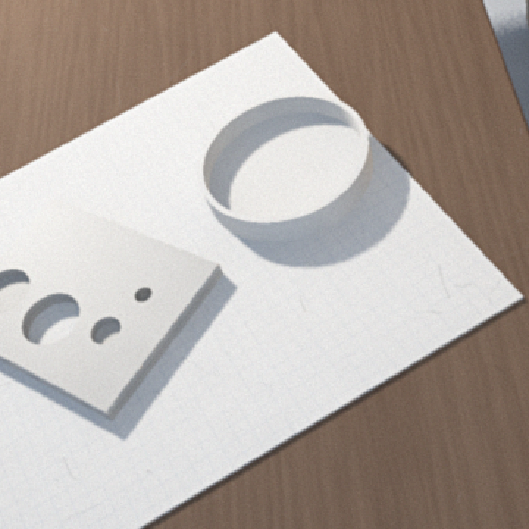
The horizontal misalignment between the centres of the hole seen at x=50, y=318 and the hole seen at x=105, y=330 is 4.0 centimetres.
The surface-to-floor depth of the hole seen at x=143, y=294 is 0.8 centimetres.
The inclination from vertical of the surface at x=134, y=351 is 90°.
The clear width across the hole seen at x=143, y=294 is 1.1 centimetres.
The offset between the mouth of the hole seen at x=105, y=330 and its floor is 0.6 centimetres.
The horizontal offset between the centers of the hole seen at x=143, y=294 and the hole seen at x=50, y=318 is 6.0 centimetres.
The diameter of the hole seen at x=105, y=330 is 2.0 centimetres.
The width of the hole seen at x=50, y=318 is 3.8 centimetres.
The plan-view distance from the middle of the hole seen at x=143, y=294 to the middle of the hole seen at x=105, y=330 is 3.1 centimetres.
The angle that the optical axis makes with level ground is 50°.
